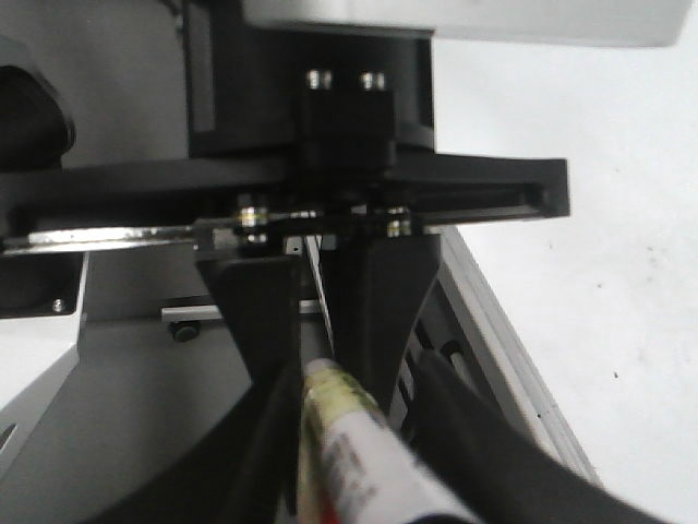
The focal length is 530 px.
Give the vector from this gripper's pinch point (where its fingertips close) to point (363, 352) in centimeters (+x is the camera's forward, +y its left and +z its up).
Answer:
(1.7, -0.2, 0.6)

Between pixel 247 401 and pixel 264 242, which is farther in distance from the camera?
pixel 264 242

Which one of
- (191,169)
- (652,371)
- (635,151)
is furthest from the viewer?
(635,151)

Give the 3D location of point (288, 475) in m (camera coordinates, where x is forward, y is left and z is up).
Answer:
(0.098, 0.012, -0.041)

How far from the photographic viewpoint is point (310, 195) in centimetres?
12.3

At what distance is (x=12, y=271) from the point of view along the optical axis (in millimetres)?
383

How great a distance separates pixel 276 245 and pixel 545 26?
0.070m

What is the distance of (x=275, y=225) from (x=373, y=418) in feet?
0.164

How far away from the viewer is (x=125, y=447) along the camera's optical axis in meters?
1.223

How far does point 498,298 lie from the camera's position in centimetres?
33.1

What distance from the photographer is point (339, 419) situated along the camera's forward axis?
0.090 meters

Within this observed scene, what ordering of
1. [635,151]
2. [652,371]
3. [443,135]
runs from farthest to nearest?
[443,135] > [635,151] > [652,371]

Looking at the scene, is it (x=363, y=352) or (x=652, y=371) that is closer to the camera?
(x=363, y=352)

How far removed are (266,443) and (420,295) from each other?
0.210 feet

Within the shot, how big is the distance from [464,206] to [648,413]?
182mm

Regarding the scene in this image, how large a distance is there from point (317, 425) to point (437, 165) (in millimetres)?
67

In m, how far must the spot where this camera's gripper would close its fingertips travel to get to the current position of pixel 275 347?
0.023

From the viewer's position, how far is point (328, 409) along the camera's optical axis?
0.095 meters

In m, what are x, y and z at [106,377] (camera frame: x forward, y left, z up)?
(1.330, 0.610, -0.313)

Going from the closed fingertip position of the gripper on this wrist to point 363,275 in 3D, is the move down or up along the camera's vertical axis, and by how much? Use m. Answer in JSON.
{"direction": "up", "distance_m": 0.026}

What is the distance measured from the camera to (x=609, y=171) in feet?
1.114

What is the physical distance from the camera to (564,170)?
0.150 metres

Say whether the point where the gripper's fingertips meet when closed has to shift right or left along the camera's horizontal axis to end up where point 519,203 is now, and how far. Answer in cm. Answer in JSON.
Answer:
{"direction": "right", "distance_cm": 4.7}

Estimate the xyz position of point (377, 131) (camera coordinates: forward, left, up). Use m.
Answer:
(0.111, -0.005, 0.025)

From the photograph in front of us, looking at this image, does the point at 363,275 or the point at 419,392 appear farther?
the point at 363,275

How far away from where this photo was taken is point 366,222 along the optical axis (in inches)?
5.02

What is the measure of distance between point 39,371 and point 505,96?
39.8 centimetres
